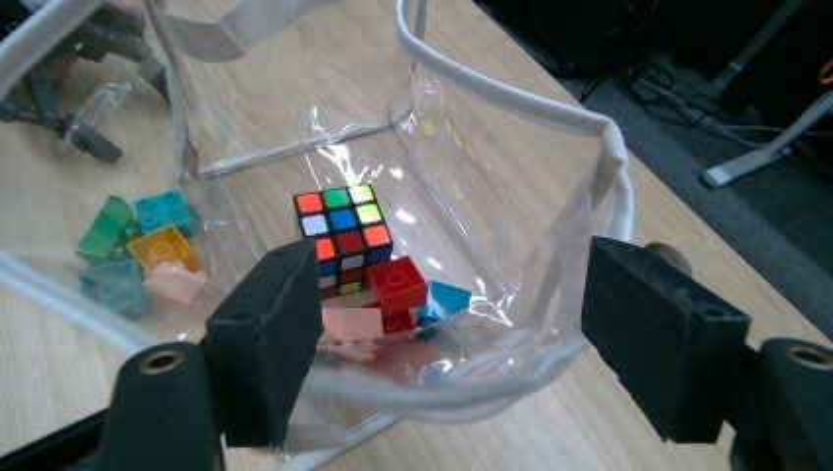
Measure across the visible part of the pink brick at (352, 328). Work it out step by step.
True size ≈ 1.8 cm
Opposite edges: (352, 309), (352, 340)
Size in pixels = 340 − 309 = 31 px
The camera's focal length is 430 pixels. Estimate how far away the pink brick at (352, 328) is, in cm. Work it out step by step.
Depth = focal length × true size / size in pixels = 430 × 1.8 / 31 = 25.0 cm
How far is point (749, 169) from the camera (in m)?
1.520
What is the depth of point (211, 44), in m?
0.211
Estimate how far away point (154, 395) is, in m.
0.056
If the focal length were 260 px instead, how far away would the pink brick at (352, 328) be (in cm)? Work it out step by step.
Depth = focal length × true size / size in pixels = 260 × 1.8 / 31 = 15.1 cm
